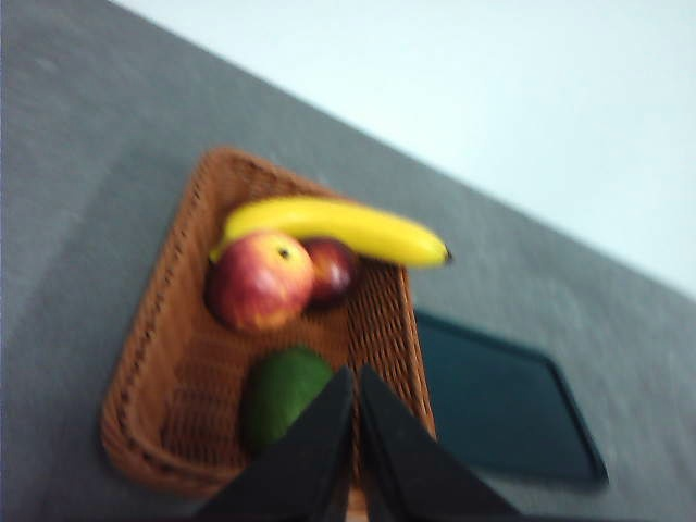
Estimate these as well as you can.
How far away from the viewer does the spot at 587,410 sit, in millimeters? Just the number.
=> 561
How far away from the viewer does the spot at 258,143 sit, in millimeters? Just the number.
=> 573
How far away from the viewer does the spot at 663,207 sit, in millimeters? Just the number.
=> 894
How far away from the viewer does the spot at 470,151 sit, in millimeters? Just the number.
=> 797
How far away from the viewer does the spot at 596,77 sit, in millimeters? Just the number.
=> 724
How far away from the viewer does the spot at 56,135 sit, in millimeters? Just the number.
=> 414
